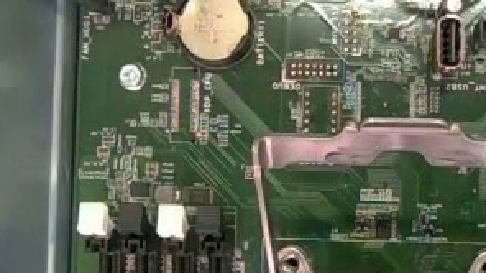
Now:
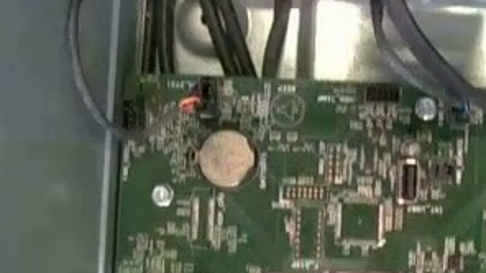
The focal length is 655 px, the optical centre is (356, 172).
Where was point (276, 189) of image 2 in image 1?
[278, 67]
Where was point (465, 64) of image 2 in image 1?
out of view
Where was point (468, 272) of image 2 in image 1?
out of view
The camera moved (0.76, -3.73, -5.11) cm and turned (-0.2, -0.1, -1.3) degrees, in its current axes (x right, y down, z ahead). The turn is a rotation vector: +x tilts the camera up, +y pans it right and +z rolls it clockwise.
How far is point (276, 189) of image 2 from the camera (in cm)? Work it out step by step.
In image 1: (278, 67)
Lens distortion: small
Without the rotation = (278, 67) rotated by (0.2, 0.1, 1.3) degrees = (282, 63)
Parallax in y = 63 − 189 = -126 px
Pixels from centre = 63 − 172 = -109 px
Depth = (focal length × move down − pixels from centre × move ahead) ÷ parallax = (655 × (-3.73) − (-109) × (-5.11)) ÷ (-126) = (-2443.15 − 556.99) ÷ (-126) = -3000.14 ÷ (-126) = 23.8 cm
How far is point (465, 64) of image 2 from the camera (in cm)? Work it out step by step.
In image 1: out of view, so can't triangulate
Depth by eye ≈ 25.3 cm
